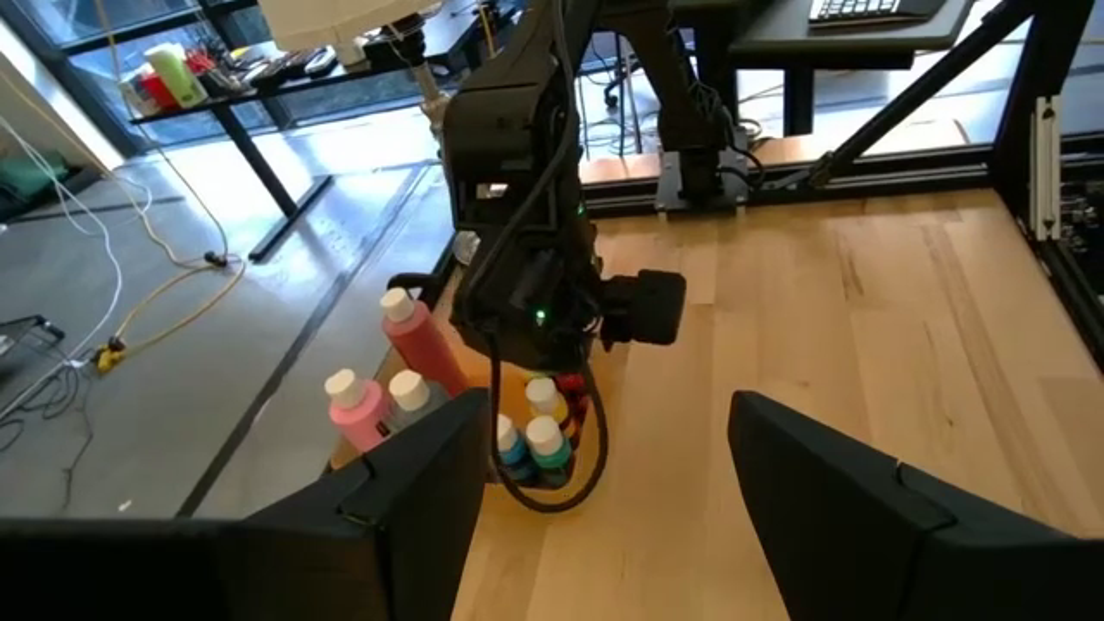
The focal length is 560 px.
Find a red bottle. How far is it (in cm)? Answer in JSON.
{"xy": [411, 330], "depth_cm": 55.1}
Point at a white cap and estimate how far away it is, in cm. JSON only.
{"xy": [407, 387], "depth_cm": 45.4}
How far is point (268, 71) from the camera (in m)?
2.198
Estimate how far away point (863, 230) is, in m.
0.687
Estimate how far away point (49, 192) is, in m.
4.179
